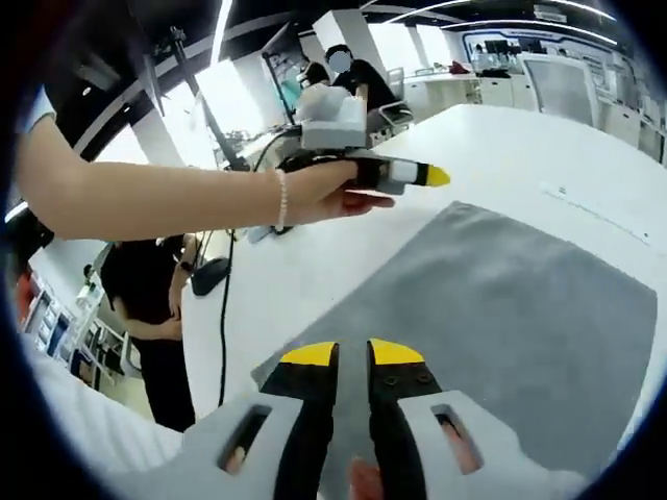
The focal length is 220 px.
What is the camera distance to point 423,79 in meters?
2.195

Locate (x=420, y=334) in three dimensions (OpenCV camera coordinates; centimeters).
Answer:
(6.8, 8.3, 18.0)

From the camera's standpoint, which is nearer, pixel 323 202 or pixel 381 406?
pixel 381 406

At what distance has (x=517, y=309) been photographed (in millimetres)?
153

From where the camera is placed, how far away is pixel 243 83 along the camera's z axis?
3.255 m

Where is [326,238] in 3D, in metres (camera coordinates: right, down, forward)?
(-0.030, -0.008, 0.342)

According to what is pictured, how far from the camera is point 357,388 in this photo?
0.163m

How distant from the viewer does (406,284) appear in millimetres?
227

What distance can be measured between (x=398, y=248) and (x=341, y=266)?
77 millimetres

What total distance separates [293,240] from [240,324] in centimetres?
16.9

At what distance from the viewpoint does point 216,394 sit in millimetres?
189

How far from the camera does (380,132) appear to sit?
5.820 feet

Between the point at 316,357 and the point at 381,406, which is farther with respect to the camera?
the point at 316,357

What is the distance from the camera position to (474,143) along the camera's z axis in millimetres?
416

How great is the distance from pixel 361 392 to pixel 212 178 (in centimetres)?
22.6

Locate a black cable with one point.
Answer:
(222, 333)

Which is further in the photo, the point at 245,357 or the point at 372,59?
the point at 372,59

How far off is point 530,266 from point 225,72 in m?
5.162
